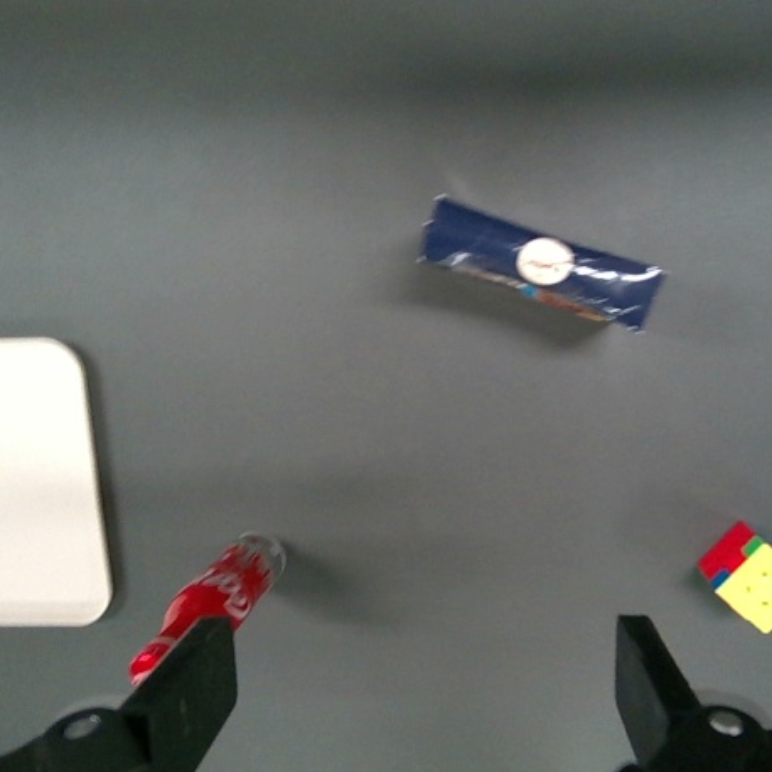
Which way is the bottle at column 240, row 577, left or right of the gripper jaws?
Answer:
left
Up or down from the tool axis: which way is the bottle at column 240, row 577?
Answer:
down
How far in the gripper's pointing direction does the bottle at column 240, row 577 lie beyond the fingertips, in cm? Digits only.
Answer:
34.7
